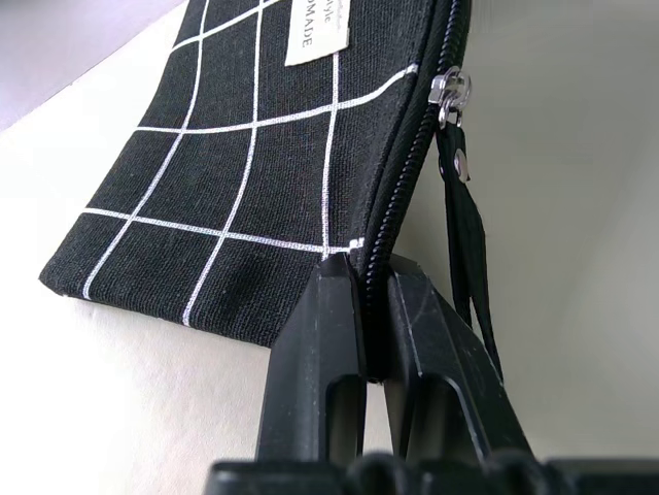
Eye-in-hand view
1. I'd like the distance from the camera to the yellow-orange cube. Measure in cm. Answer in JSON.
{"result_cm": null}
2. camera to the spot at pixel (135, 400) distance pls
Measure in cm. Answer in JSON.
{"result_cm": 13.1}
